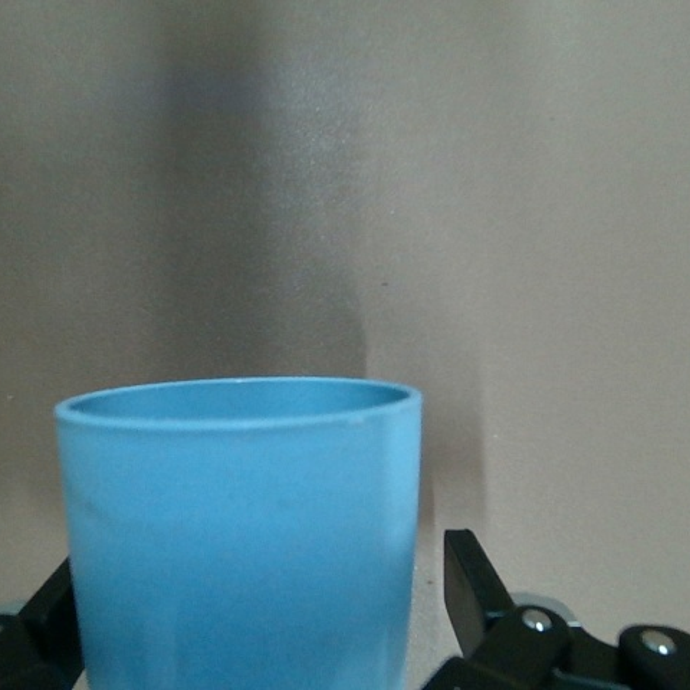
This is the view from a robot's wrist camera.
gap fingertips the cup @ <237, 534> ... 75 mm.
